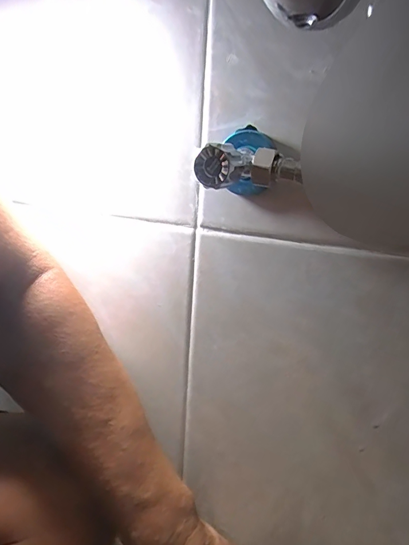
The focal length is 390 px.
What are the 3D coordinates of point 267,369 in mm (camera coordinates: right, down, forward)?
(51, 78, 316)

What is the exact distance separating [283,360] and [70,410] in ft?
0.548

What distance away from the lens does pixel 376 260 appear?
0.265 metres

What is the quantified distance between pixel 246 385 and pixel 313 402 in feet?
0.179

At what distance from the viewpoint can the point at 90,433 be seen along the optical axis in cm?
29.5

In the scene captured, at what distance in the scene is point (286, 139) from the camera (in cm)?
26.8

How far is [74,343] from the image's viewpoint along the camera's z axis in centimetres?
30.3

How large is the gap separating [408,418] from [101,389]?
0.740ft

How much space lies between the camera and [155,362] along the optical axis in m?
0.359

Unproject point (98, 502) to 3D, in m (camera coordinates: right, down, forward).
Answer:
(-0.081, 0.175, 0.297)

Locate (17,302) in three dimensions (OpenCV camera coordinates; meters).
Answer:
(-0.139, 0.022, 0.292)

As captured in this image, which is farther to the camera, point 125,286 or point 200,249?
point 125,286

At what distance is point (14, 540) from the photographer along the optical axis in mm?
287

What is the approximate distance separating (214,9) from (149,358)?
0.283 meters

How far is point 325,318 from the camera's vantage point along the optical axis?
0.289m

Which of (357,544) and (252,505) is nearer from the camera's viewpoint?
(357,544)

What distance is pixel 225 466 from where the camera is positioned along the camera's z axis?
0.355 m

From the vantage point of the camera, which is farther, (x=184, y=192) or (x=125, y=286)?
(x=125, y=286)

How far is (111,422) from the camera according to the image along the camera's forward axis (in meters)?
0.302

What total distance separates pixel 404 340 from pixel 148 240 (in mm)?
211

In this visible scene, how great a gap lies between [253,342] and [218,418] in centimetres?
8.3
